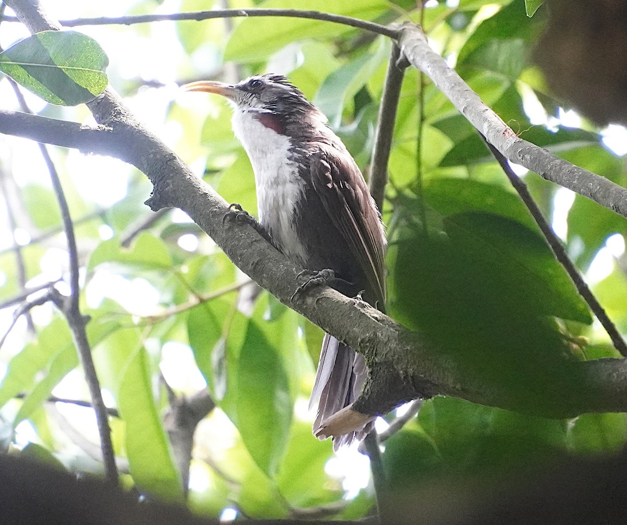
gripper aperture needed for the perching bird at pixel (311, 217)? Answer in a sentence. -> I'd estimate 5.8 centimetres.
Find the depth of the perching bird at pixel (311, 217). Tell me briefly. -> About 47.8 centimetres from the camera.
